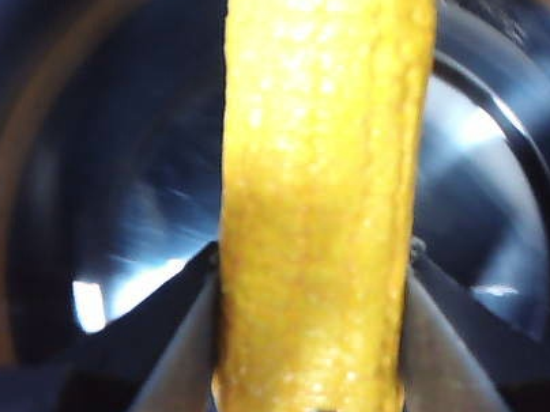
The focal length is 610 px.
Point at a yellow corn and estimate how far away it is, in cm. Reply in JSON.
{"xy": [330, 19], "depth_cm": 9.2}
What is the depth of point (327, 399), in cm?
9.6
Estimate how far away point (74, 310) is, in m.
0.187
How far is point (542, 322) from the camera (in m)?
0.182
